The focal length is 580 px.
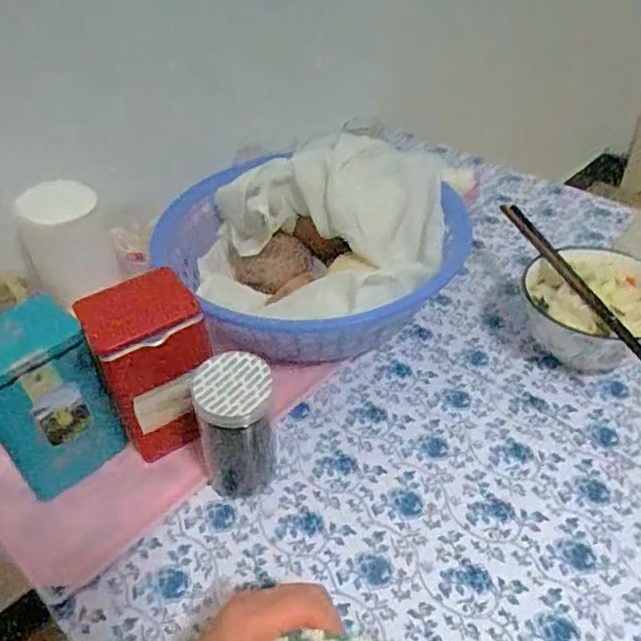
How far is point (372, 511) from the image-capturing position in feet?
1.530

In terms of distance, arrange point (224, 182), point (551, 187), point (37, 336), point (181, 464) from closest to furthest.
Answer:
point (37, 336) → point (181, 464) → point (224, 182) → point (551, 187)

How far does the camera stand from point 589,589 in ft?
1.361

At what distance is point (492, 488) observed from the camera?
0.477 metres

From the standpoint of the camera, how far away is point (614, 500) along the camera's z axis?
1.528 ft

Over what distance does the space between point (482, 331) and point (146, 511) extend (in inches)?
14.70

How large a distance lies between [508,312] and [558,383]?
107 mm

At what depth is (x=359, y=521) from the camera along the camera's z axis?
46.0 centimetres

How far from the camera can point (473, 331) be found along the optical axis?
2.024 ft

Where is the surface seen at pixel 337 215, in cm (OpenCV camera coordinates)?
(1.8, -11.7, 65.3)

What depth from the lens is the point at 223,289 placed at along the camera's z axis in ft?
2.075

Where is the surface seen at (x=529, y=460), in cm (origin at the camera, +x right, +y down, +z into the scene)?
(17.7, 11.9, 49.6)

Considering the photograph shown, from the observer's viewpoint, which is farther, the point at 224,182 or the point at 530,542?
the point at 224,182

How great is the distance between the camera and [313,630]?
1.025 feet

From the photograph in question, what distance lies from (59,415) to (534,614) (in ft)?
1.229

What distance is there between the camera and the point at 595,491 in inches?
18.56

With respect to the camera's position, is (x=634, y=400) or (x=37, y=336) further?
(x=634, y=400)

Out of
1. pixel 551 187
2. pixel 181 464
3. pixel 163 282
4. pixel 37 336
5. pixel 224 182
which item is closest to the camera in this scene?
pixel 37 336

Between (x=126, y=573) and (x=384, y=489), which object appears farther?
(x=384, y=489)

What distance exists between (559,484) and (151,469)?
13.49 inches

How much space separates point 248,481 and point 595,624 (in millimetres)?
274

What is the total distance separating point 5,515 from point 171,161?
0.443m

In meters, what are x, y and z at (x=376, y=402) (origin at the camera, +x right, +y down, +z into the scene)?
(0.053, 0.077, 0.547)
